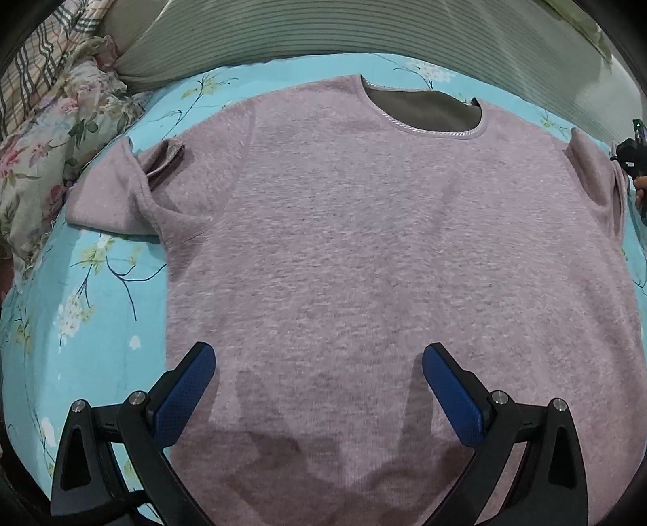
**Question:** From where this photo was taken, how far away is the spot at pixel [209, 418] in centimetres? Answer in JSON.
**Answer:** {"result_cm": 11.6}

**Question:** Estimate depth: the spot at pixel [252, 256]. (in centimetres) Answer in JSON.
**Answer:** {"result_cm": 16.1}

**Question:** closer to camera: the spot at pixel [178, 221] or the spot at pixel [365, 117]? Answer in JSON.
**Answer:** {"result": "spot at pixel [178, 221]"}

